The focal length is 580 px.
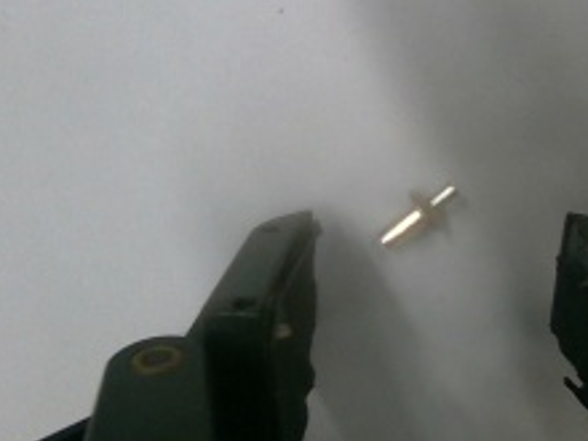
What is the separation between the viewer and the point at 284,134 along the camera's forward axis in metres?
0.115

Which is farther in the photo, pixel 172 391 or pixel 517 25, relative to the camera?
pixel 517 25

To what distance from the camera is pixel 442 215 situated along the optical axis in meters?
0.110

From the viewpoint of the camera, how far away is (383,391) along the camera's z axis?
108 millimetres

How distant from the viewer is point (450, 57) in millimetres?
112

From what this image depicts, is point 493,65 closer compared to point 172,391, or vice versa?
point 172,391

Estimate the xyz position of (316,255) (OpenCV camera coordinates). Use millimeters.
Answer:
(5, 7, 112)

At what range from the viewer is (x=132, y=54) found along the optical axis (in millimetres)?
120

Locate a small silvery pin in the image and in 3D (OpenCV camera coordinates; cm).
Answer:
(420, 217), at (2.5, -0.1, 11.0)

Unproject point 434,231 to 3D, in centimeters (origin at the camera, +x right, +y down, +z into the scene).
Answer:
(2.7, 0.2, 11.0)

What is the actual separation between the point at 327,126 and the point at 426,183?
22 mm

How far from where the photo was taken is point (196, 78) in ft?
0.387

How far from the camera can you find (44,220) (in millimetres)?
120

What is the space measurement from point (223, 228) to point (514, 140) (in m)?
0.059

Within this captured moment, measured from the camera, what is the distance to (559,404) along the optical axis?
10.4cm

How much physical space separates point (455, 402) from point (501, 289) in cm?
2.3

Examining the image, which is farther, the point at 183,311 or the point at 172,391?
the point at 183,311

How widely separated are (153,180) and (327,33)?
0.146ft
